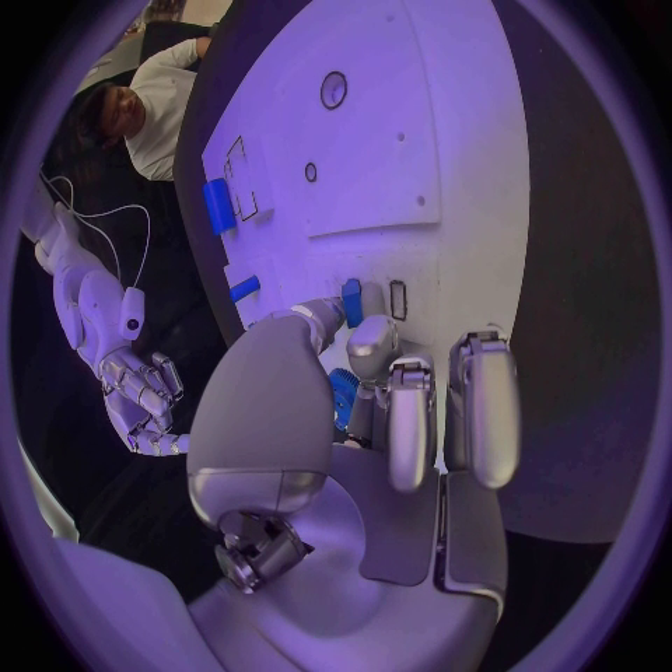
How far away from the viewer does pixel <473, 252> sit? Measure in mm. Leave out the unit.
87

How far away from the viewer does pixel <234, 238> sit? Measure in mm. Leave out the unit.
236

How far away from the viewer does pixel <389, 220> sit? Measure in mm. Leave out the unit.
105

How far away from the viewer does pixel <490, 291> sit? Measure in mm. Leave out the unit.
89

